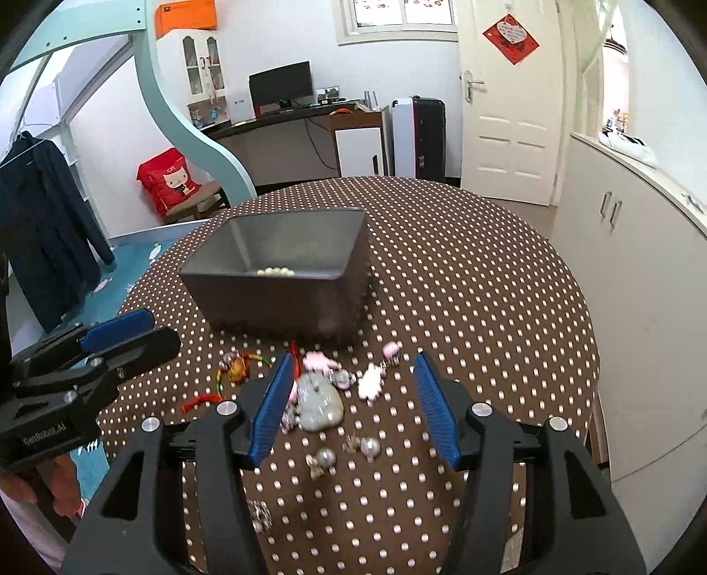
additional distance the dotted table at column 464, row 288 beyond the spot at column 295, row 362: 41mm
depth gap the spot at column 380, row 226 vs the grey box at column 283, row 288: 161mm
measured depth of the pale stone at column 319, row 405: 161mm
